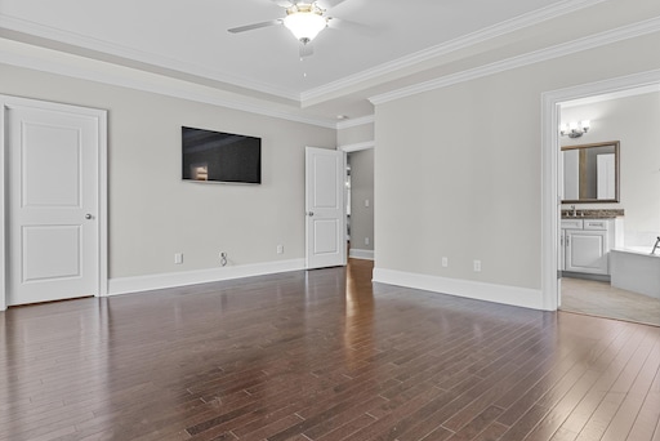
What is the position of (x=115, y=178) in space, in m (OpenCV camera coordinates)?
(-2.56, -0.50, 4.86)

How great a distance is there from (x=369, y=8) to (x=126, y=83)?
3.12 meters

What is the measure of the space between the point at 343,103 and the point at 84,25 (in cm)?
332

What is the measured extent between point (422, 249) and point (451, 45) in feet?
7.83

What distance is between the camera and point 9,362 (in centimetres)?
272

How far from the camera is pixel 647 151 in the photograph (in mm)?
5643

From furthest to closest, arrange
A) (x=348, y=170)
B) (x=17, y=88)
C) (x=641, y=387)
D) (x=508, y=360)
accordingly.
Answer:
(x=348, y=170)
(x=17, y=88)
(x=508, y=360)
(x=641, y=387)

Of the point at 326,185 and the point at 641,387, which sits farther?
the point at 326,185

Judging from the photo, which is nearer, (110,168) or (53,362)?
(53,362)

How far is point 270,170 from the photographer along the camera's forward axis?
6431 mm

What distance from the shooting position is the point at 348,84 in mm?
5416

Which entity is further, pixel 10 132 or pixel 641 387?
pixel 10 132

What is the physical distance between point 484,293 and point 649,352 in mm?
1776

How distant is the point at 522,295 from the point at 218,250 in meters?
3.93

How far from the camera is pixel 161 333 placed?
11.1 ft

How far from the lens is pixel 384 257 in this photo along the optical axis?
5.65m

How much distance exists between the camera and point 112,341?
10.4 feet

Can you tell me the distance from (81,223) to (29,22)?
2065 millimetres

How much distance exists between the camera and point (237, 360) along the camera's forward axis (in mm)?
2775

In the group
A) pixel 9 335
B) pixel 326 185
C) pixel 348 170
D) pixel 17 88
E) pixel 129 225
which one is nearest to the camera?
pixel 9 335

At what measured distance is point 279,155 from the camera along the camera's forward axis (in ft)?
21.5

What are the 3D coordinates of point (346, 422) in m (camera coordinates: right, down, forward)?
(0.08, 0.97, 1.96)

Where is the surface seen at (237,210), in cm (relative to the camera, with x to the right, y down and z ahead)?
(-136, -14, 603)
